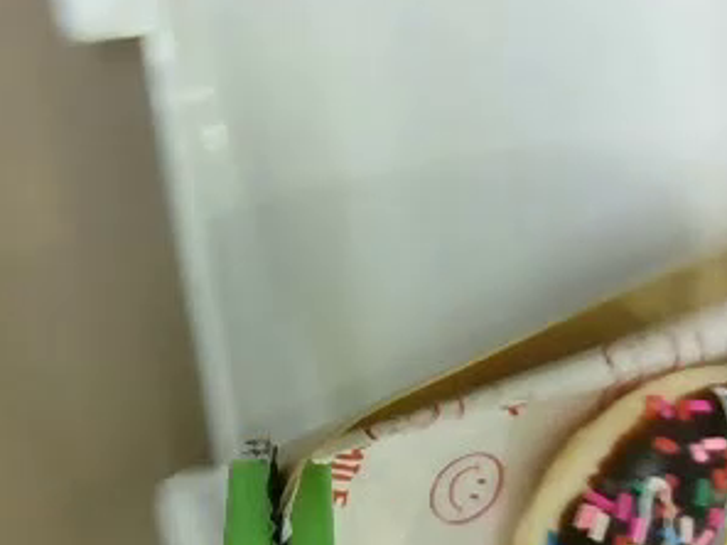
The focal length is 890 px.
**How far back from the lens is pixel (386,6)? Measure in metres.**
That's 0.187 m.

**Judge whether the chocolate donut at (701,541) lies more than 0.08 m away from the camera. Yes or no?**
Yes.

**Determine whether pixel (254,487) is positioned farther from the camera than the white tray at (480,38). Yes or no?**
No.

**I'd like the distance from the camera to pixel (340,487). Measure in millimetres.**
It's roughly 156 mm from the lens.

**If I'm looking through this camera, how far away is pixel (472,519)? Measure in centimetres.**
About 16.4 cm.

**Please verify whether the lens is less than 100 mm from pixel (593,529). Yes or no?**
No.

